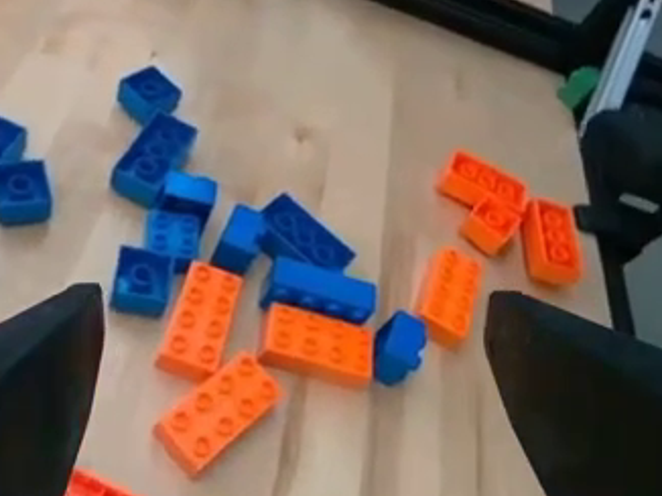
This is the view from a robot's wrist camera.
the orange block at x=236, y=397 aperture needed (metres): 0.032
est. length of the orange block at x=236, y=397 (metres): 0.066
